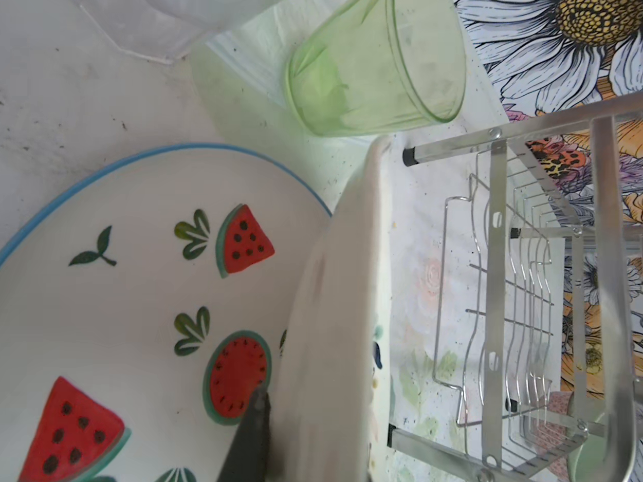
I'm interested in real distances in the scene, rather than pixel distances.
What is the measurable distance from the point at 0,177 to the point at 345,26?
17.0cm

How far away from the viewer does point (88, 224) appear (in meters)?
0.12

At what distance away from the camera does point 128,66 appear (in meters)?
0.15

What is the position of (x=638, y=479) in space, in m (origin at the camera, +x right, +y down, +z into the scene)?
(0.555, 0.389, 0.698)

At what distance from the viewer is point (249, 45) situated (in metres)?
0.21

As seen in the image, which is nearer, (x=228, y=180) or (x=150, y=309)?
(x=150, y=309)

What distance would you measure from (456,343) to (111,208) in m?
0.38

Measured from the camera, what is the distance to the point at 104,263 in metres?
0.13

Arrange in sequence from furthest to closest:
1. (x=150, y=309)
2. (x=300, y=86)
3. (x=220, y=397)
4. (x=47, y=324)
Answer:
(x=300, y=86), (x=220, y=397), (x=150, y=309), (x=47, y=324)

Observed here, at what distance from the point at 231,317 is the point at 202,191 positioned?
0.06 m

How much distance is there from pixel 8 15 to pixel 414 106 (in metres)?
0.18

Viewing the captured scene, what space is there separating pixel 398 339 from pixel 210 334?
20.0cm

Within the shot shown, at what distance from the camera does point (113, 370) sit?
0.13 m

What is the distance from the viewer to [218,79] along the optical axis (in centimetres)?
19.0

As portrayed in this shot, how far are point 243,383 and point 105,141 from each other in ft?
0.42

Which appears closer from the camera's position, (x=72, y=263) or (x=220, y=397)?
(x=72, y=263)

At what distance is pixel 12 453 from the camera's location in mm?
109

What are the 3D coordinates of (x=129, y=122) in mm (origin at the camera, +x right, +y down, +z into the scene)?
(-92, -53, 155)

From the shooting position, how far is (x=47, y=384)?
0.12 meters

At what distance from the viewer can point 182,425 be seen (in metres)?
0.15

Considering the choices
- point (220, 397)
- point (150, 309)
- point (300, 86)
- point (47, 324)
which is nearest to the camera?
point (47, 324)

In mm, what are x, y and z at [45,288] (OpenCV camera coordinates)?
(-96, 15, 114)

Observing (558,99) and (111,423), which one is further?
(558,99)
